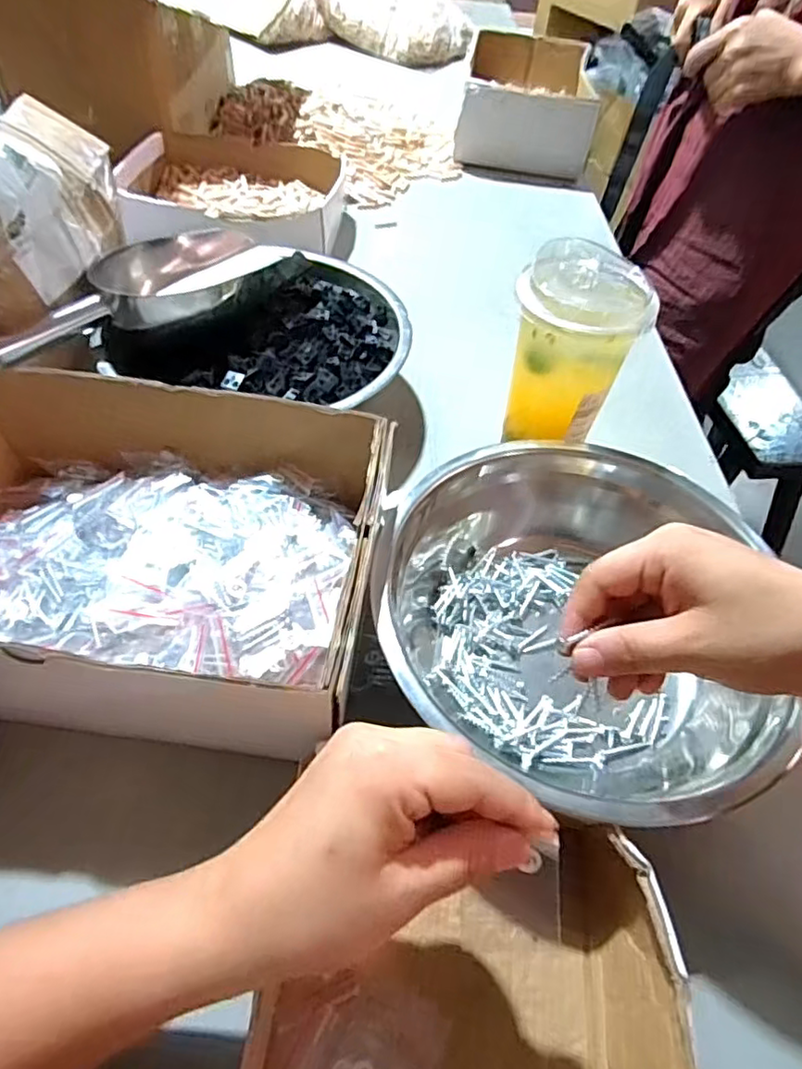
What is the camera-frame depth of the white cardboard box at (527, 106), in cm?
94.5
